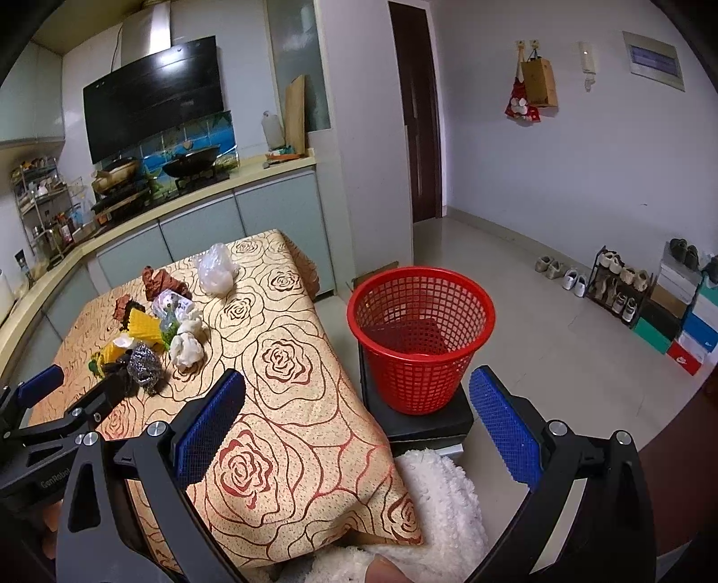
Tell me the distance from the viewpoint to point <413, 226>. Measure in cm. 229.7 cm.
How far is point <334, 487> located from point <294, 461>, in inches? They're about 1.7 in apart.
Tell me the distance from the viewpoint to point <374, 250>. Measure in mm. Point <374, 250> sits about 1215 mm away.
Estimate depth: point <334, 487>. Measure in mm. I'd say 185 mm.
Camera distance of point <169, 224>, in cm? Somewhere near 95.2 cm.
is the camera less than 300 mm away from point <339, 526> yes
